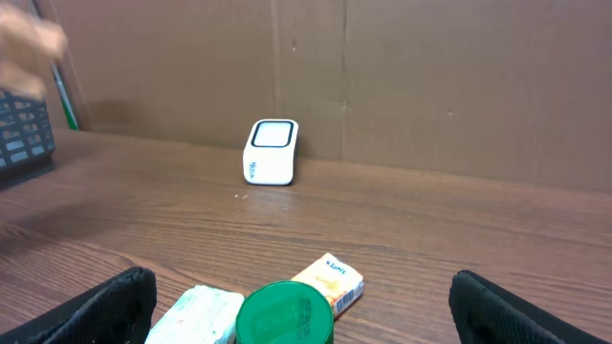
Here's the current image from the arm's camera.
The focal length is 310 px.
Prompt: Would the gripper have to move left or right to meet the green-lidded jar @ (285, 316)?
A: left B: right
Response: A

Prompt: Vertical misalignment, gripper frame, to the green-lidded jar @ (285, 316): how much and which way?
A: down: 10 centimetres B: up: 10 centimetres
Response: A

Prompt: The green-lidded jar @ (285, 316): how far in front of the fingers, along the direction the hand points?
A: 4 centimetres B: 14 centimetres C: 7 centimetres
Response: C

